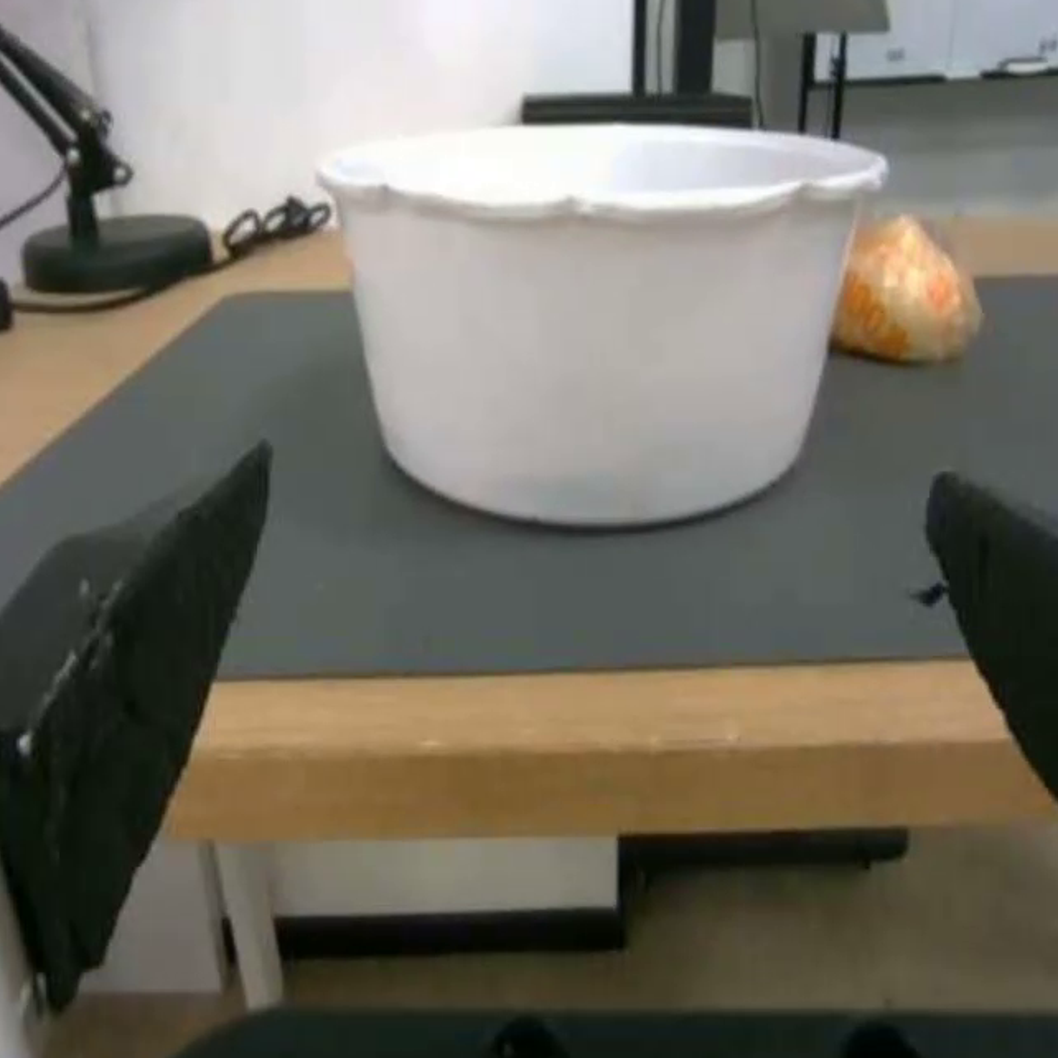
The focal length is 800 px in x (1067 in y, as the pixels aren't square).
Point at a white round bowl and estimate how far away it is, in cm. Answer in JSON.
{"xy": [597, 305], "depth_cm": 26.7}
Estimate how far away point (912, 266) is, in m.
0.428
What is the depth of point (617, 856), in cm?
116.0
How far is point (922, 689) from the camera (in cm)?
23.0
